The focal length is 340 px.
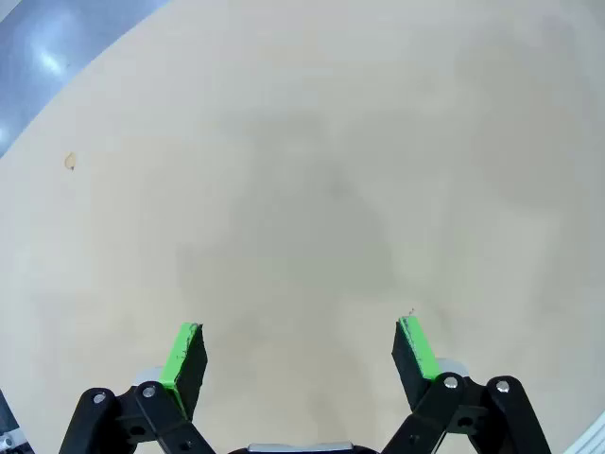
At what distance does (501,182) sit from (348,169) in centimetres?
12.3

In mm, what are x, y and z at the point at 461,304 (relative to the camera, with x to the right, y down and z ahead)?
(117, 52, 229)

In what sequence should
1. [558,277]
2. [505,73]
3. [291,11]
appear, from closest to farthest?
[558,277] < [505,73] < [291,11]

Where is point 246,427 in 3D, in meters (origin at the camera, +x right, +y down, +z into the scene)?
(-0.043, 0.150, 0.232)

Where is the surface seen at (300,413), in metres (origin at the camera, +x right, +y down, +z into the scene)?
(-0.001, 0.134, 0.230)

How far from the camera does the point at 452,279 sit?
0.760 ft

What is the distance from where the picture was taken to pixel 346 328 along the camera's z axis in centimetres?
23.5

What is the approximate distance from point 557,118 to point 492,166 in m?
0.096

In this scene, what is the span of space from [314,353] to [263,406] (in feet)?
0.190

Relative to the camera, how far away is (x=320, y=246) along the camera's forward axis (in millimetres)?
243

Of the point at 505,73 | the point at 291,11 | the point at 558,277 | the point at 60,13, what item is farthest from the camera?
the point at 60,13

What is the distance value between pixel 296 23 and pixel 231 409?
329 millimetres

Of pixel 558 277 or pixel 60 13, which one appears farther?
pixel 60 13

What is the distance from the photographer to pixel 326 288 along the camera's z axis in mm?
239

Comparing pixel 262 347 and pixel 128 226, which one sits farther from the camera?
pixel 128 226

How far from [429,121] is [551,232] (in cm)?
13.6

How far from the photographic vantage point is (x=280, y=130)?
25.7cm

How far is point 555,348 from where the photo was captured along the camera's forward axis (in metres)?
0.215

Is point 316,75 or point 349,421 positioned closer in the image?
point 349,421

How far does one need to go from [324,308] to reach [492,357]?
137mm

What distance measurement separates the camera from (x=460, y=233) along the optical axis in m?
0.235

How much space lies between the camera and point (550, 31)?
0.247m

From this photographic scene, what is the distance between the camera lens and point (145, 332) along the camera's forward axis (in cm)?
24.8
